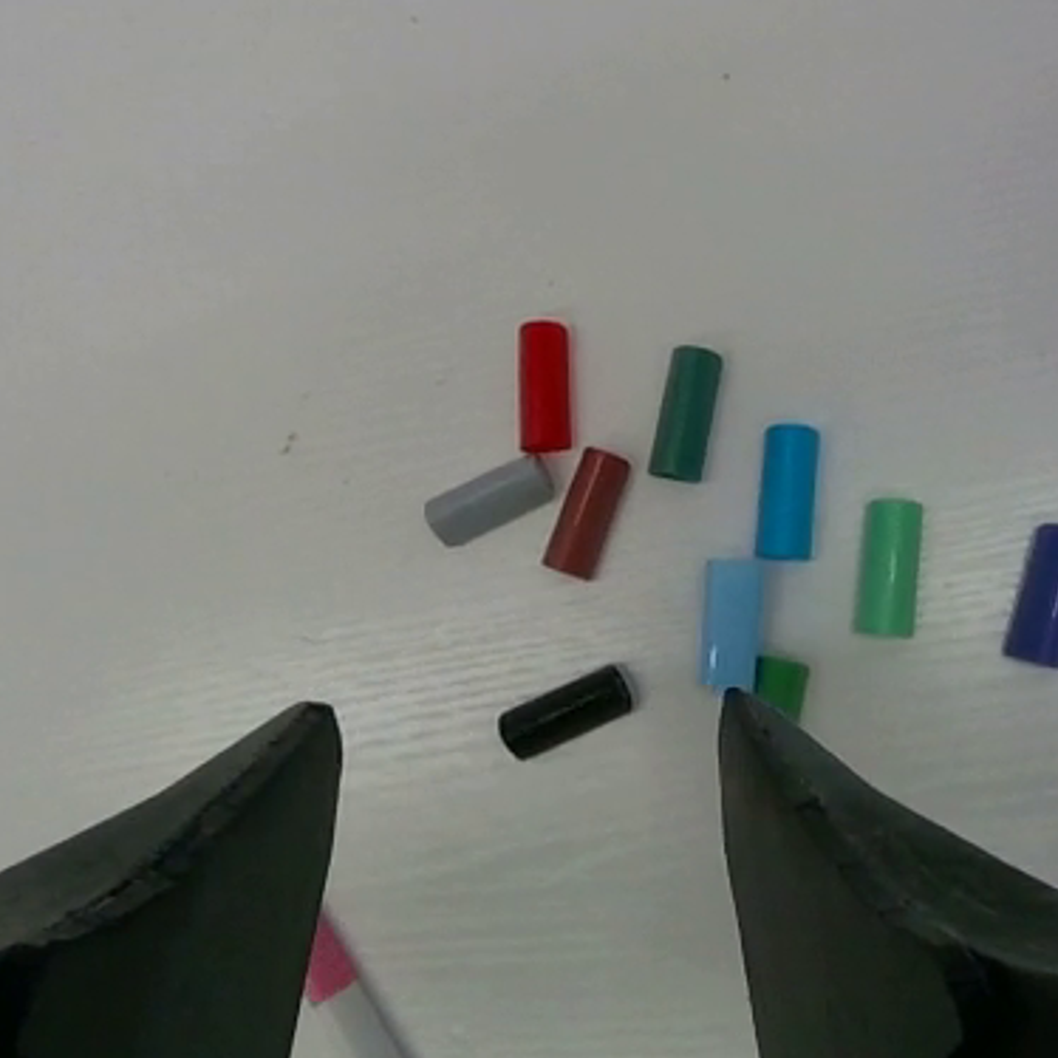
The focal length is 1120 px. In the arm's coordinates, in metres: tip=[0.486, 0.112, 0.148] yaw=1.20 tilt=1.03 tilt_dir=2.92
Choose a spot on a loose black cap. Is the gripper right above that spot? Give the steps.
Loose black cap: pixel (567, 714)
Where the gripper would land: (667, 724)
Gap right in the image ≈ -0.021 m
Gap up in the image ≈ 0.002 m
Image right, in the arm's axes = (cos(yaw), sin(yaw)) = (cos(1.20), sin(1.20)) = (0.362, 0.932)
Image up, in the arm's axes = (-sin(yaw), cos(yaw)) = (-0.932, 0.362)
Move = gap right × image right + gap up × image up = -0.021 × (0.362, 0.932) + 0.002 × (-0.932, 0.362) = (-0.009, -0.019) m
Goal = tip + move = (0.486, 0.112) + (-0.009, -0.019) = (0.477, 0.093) m
Distance to move = √((-0.009)² + (-0.019)²) = 0.021 m
Lined up (within 0.02 m)? 0.021 ≥ 0.02, so no
